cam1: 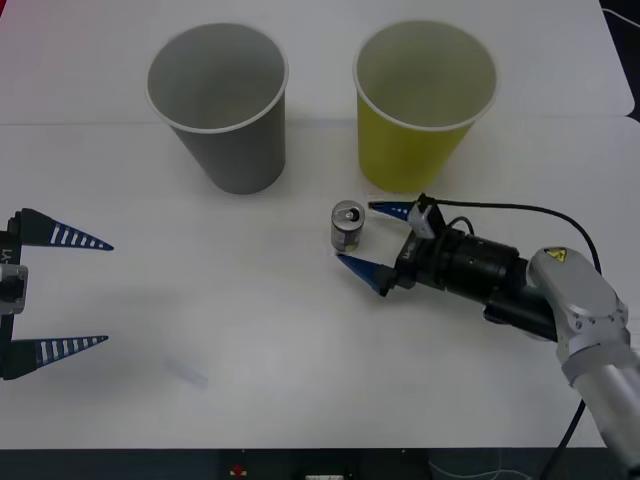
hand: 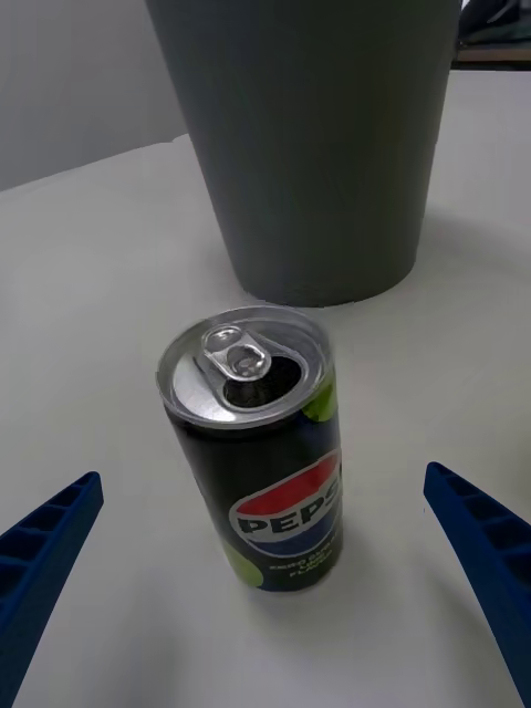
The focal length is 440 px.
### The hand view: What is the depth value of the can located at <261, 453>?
Maybe 11.4 centimeters.

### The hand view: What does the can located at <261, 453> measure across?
Looks like 4.6 centimeters.

